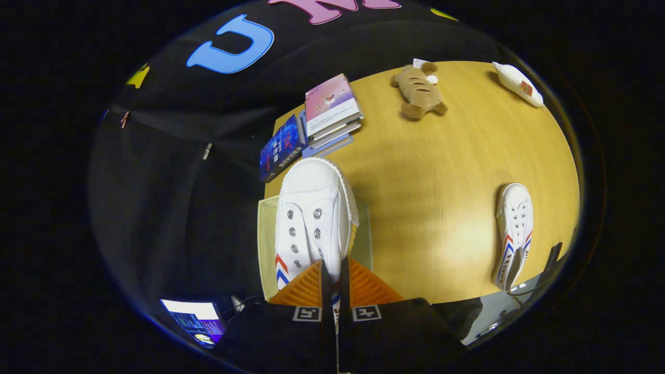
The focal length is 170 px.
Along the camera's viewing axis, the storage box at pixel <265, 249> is 35.7 cm out.
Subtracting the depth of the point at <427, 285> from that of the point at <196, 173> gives 43.2 cm.
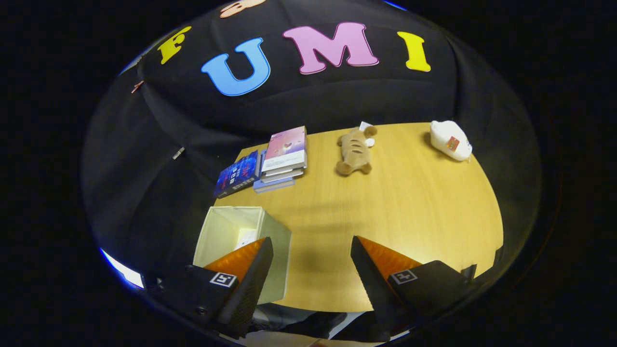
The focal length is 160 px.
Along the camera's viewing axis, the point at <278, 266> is 33.3 cm out.
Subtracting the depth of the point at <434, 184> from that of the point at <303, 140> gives 22.1 cm.
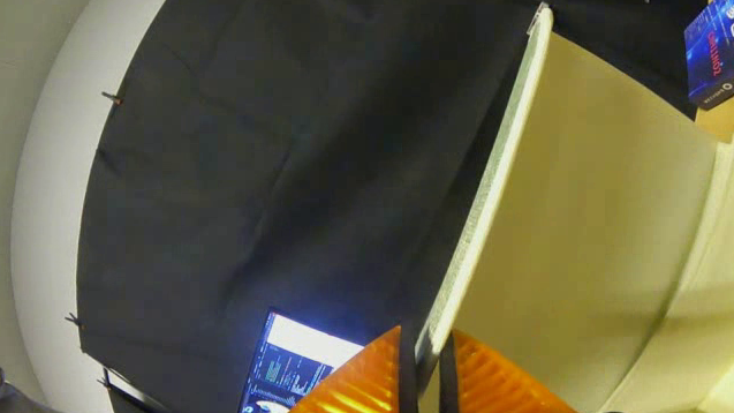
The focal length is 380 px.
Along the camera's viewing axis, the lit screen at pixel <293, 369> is 79.7 cm out.
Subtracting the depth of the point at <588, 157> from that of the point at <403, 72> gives 69.2 cm.
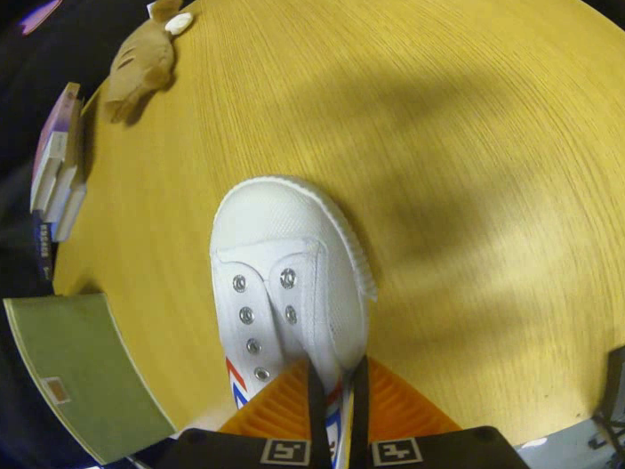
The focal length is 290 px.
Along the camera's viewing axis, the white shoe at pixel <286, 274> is 12.9 cm out.
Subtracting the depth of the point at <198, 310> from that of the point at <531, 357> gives -12.4 cm.
